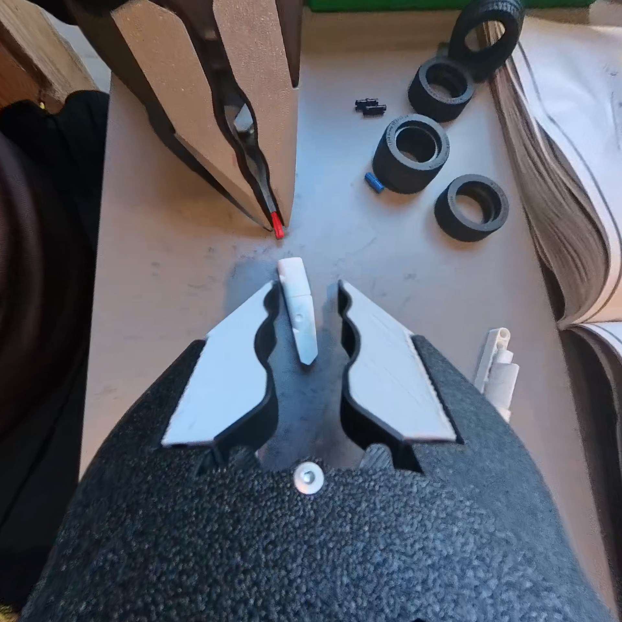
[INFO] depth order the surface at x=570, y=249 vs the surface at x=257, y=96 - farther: the surface at x=570, y=249
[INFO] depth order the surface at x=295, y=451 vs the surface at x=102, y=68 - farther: the surface at x=102, y=68
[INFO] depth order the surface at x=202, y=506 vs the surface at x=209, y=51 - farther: the surface at x=209, y=51
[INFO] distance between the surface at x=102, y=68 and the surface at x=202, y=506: 150 cm
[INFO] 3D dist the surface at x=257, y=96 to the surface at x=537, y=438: 23 cm
